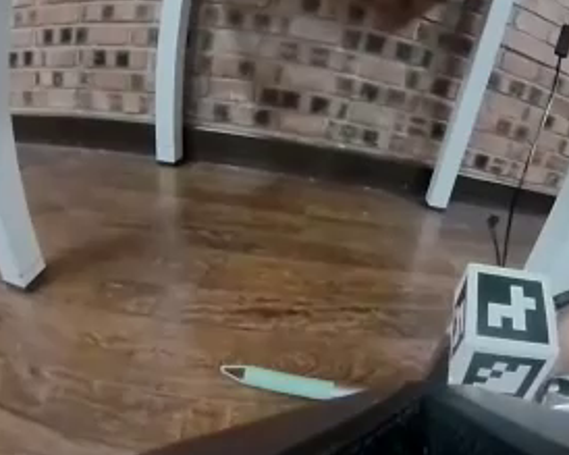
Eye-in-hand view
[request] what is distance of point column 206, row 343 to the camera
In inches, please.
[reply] around 15.4 in
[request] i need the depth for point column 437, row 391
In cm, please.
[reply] around 8.7 cm
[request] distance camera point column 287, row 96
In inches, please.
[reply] around 31.8 in
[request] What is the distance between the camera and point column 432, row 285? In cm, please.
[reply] around 49.4 cm
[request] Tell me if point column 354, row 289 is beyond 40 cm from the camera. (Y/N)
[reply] Y
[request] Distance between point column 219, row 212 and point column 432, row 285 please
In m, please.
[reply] around 0.444 m
